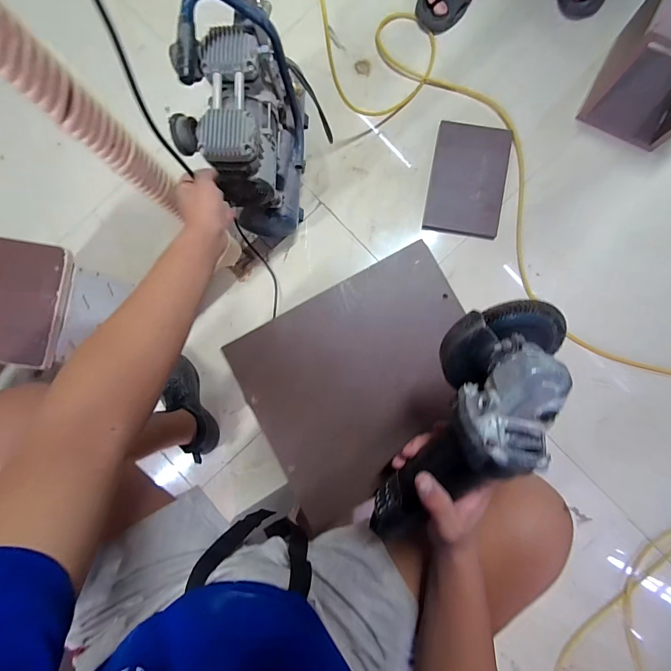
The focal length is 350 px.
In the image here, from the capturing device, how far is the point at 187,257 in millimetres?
417

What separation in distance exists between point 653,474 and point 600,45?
1189 mm

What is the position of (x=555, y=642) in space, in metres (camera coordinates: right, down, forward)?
(0.577, 0.805, 0.881)

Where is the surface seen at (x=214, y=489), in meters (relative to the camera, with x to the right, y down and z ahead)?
(-0.326, 0.418, 0.935)

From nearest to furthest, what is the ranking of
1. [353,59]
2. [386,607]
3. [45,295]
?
[386,607] → [45,295] → [353,59]

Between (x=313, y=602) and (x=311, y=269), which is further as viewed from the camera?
(x=311, y=269)

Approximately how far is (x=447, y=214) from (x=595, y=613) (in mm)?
1127

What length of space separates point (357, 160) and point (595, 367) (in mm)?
911

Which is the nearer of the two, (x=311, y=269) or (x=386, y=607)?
(x=386, y=607)

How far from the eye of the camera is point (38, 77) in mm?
338

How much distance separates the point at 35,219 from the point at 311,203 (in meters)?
0.796

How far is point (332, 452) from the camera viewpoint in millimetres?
432

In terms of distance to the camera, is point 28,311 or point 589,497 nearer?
point 28,311

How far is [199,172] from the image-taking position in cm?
48.2

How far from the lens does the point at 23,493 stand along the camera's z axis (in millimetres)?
251

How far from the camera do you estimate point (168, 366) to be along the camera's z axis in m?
0.380

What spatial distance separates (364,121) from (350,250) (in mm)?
372

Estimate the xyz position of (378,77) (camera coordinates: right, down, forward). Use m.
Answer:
(0.125, -0.734, 1.006)

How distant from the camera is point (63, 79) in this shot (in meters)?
0.355

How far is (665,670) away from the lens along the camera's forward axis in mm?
874

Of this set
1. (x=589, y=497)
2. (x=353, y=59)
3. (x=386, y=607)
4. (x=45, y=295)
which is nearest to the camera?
(x=386, y=607)

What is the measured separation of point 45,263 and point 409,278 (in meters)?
0.685

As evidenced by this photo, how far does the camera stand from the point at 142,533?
0.471m
